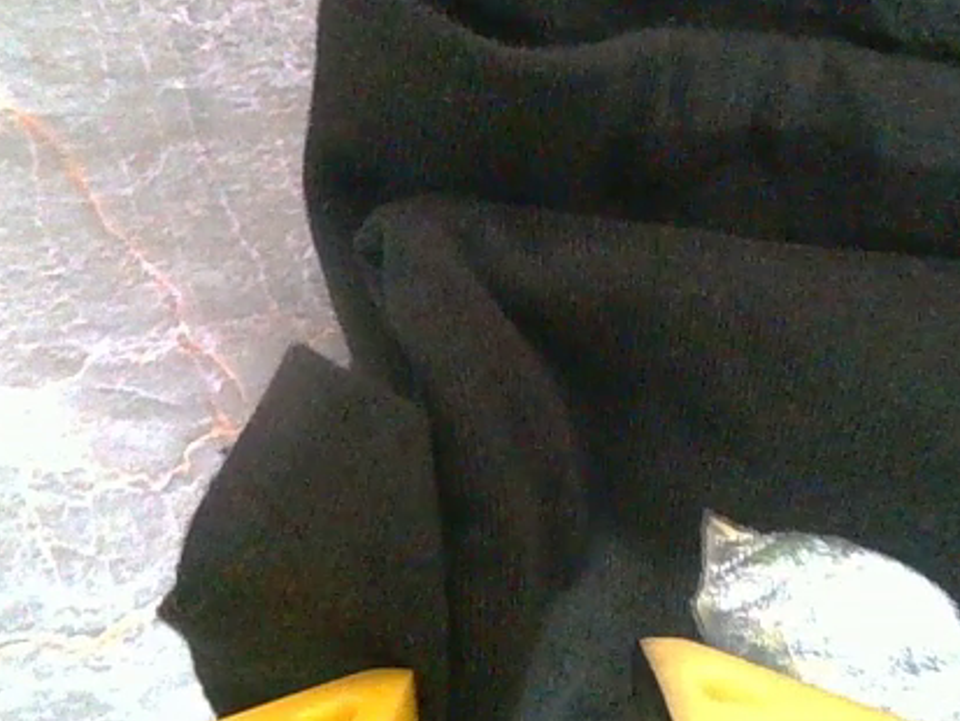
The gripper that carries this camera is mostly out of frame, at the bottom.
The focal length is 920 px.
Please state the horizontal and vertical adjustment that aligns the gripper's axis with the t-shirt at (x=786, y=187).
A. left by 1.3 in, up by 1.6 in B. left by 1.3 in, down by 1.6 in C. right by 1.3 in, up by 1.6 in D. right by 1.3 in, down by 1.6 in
C. right by 1.3 in, up by 1.6 in
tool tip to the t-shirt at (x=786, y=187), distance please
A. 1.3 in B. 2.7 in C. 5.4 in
B. 2.7 in
